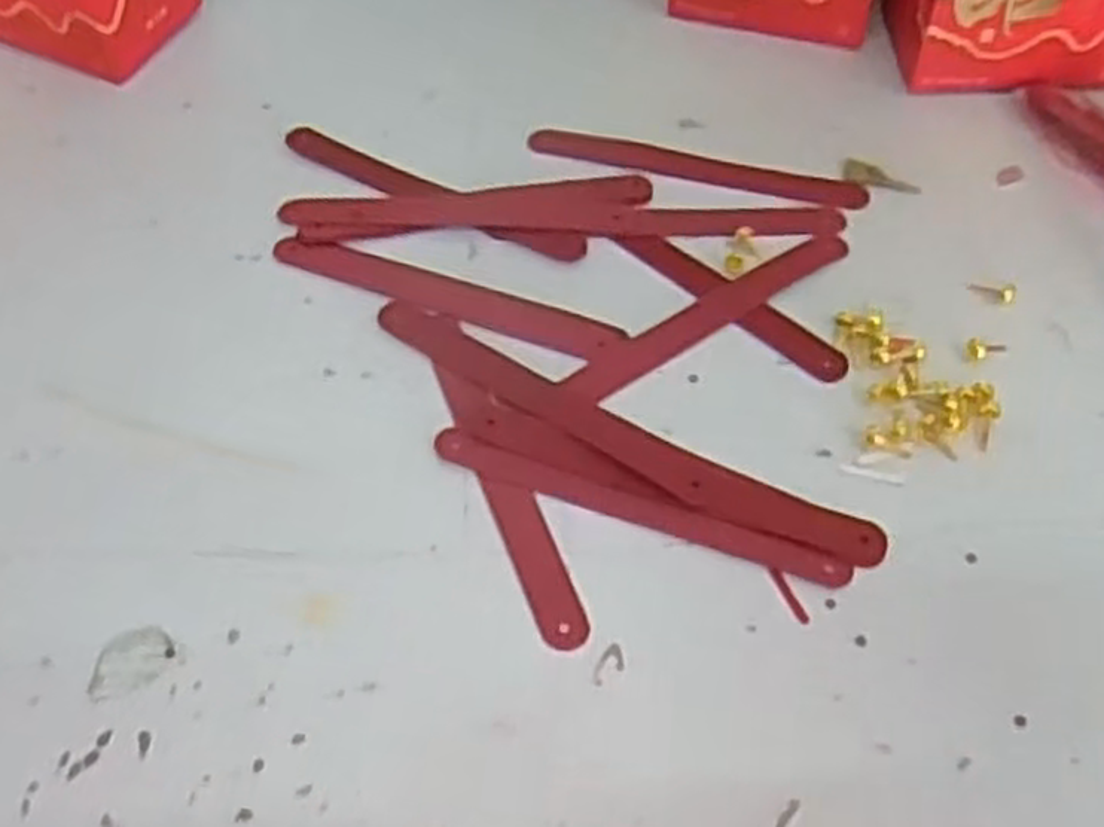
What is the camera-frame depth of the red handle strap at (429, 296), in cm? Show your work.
Edges: (276, 243), (606, 346)
True size parallel to the image plane ≈ 12.2 cm
Size in pixels = √((606 - 276)² + (346 - 243)²) = 346 px
Focal length ≈ 1120 px
Distance = focal length · true size / size in pixels = 1120 · 12.2 / 346 = 39.5 cm
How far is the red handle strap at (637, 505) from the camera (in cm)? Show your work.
Edges: (434, 442), (850, 581)
True size parallel to the image plane ≈ 13.3 cm
Size in pixels = √((850 - 434)² + (581 - 442)²) = 439 px
Distance = focal length · true size / size in pixels = 1120 · 13.3 / 439 = 33.9 cm
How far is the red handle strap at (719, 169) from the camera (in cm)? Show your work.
Edges: (528, 136), (869, 199)
True size parallel to the image plane ≈ 13.4 cm
Size in pixels = √((869 - 528)² + (199 - 136)²) = 347 px
Distance = focal length · true size / size in pixels = 1120 · 13.4 / 347 = 43.3 cm
